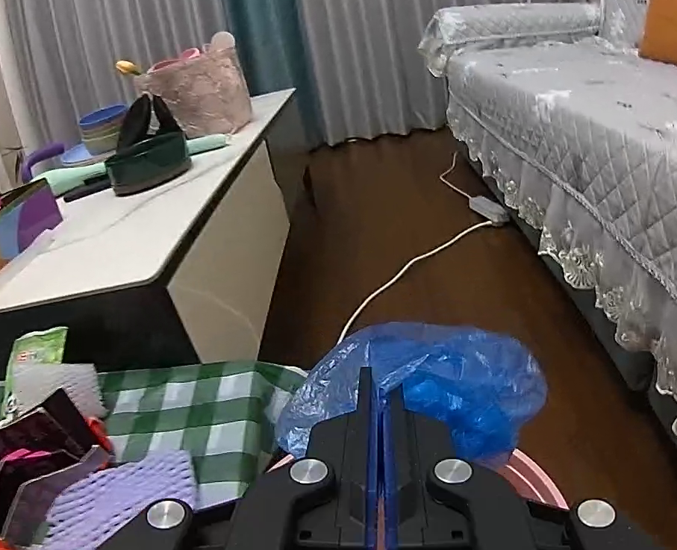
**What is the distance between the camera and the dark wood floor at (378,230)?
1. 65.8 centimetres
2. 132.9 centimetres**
2

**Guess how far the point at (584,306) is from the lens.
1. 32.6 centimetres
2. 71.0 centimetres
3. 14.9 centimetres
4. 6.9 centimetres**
2

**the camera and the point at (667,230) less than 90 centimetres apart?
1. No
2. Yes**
2

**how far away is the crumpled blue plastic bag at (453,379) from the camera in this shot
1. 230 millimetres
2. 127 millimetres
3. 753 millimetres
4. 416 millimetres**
2

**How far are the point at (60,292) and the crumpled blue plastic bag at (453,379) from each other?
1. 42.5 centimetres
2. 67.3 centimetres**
1

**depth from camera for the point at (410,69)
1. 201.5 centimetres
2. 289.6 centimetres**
1

